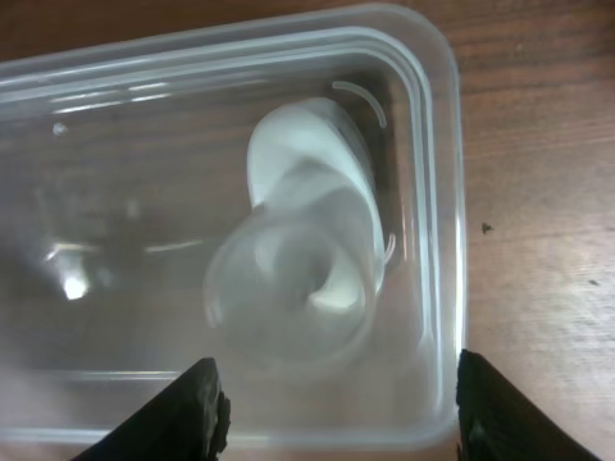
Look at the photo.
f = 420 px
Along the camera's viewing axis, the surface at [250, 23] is 19.4 centimeters out.
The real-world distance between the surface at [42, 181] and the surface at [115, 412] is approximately 17.5 centimeters.
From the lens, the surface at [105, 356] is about 29.0 centimeters away.
